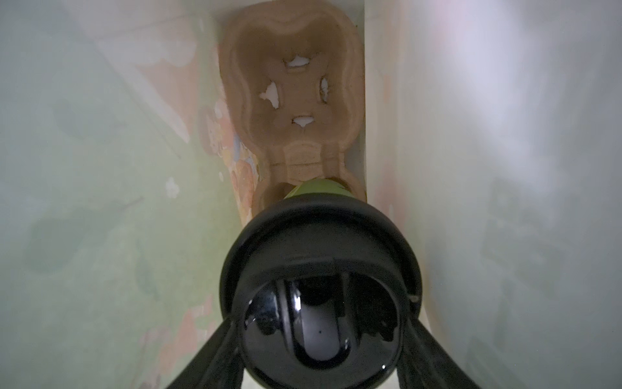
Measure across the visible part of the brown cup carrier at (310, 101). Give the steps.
Physical span ≈ 10.7 cm
Edge pixels: (229, 112), (364, 94)
Apparent span = √((364 − 229)² + (112 − 94)²) = 136 px
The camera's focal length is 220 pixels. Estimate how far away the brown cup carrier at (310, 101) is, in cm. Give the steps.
Distance = focal length × physical span / apparent span = 220 × 10.7 / 136 = 17.3 cm
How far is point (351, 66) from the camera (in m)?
0.17
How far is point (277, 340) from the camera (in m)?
0.07
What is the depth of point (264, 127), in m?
0.19
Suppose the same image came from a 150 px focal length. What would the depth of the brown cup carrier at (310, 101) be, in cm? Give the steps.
Distance = focal length × physical span / apparent span = 150 × 10.7 / 136 = 11.8 cm
